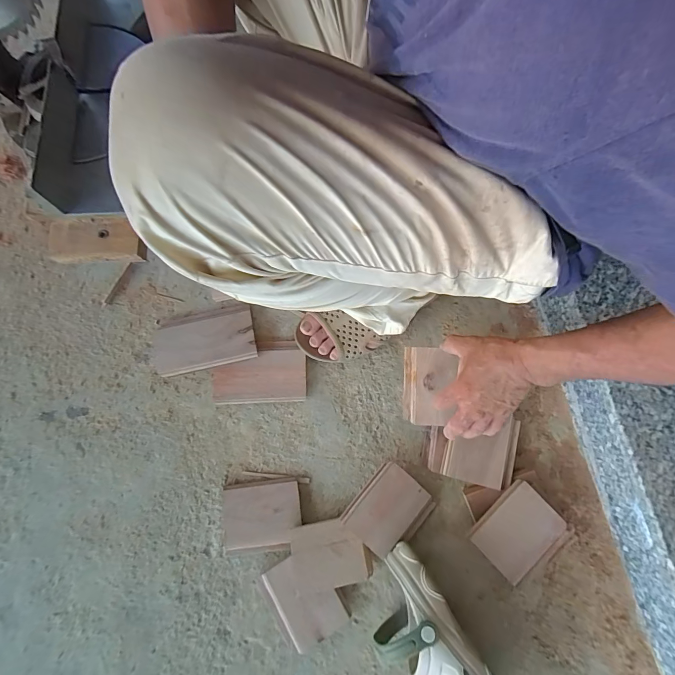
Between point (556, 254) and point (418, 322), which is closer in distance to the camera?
point (556, 254)

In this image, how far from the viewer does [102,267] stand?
0.640 meters

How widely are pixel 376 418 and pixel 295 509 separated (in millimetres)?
185

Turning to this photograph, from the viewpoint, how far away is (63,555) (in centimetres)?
53.8

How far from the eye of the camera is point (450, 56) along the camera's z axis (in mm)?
187

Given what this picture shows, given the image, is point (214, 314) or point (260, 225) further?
point (214, 314)

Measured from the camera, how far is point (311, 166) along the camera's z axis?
8.66 inches

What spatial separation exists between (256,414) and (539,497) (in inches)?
17.44

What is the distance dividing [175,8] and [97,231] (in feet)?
1.082

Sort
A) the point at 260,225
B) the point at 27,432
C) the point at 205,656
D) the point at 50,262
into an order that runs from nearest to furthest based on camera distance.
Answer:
the point at 260,225 → the point at 205,656 → the point at 27,432 → the point at 50,262

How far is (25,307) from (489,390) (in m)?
0.764

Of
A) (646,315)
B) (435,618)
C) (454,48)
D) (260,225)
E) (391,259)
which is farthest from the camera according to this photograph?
(435,618)

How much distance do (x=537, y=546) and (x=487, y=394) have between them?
9.87 inches

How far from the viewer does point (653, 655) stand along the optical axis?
0.505m

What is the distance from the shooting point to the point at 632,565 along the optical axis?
0.514m

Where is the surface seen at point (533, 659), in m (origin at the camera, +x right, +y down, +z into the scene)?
(0.277, 0.453, 0.507)

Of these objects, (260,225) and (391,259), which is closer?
(260,225)

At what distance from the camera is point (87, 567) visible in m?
0.535

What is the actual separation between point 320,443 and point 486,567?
304mm

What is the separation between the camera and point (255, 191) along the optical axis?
0.213m

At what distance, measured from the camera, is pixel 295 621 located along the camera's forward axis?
0.507 m

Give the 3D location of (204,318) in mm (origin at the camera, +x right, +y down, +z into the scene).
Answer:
(-226, -32, 613)

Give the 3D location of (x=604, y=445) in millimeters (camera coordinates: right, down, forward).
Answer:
(385, 156, 519)
